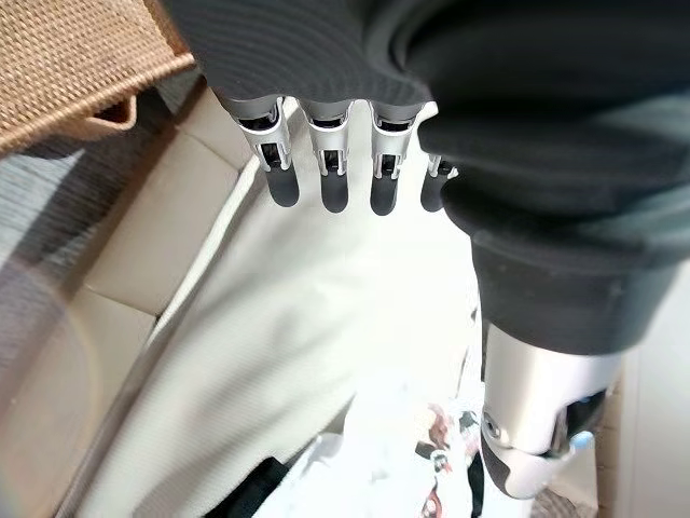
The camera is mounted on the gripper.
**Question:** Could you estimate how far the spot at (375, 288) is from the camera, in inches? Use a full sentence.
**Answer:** The spot at (375, 288) appears at a camera distance of 15.3in.

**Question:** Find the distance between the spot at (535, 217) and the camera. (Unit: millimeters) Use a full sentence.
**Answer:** In camera coordinates, the spot at (535, 217) has a depth of 57mm.

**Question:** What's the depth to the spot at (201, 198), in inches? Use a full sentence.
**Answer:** The camera is separated from the spot at (201, 198) by 16.0in.

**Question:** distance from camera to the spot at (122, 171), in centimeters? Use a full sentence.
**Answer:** The distance between the lens and the spot at (122, 171) is 53.7cm.

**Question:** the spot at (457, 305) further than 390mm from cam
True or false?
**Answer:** true

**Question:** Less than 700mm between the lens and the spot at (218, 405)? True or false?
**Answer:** true

